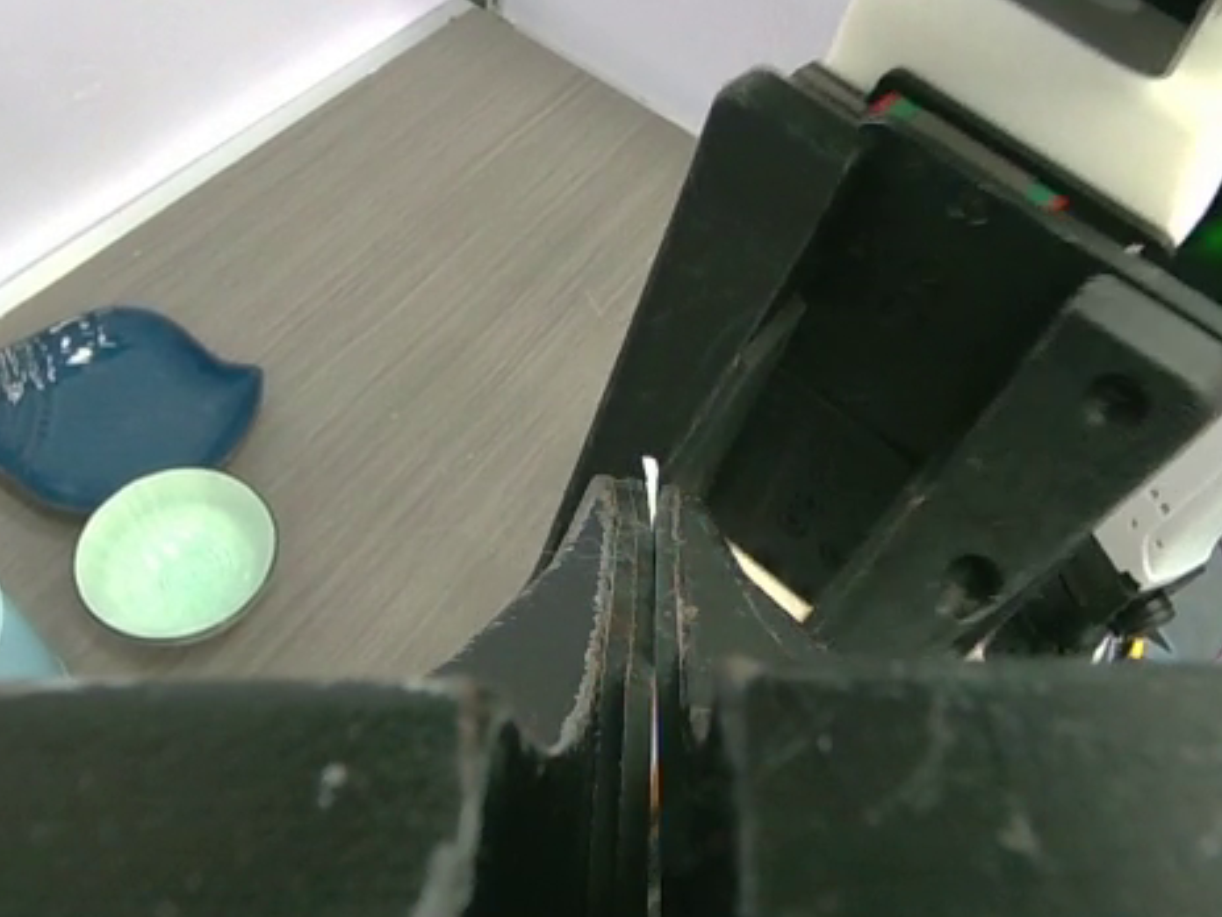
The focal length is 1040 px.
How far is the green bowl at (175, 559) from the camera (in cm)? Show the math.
Physical size ~ 11.1 cm
Edges: (75, 555), (275, 555)
Size in the image = 275 - 75 = 200 px
Distance from the camera = focal length * physical size / size in the image = 1040 * 11.1 / 200 = 57.7 cm
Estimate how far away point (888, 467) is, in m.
0.18
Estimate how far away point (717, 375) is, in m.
0.16
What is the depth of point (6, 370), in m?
0.69
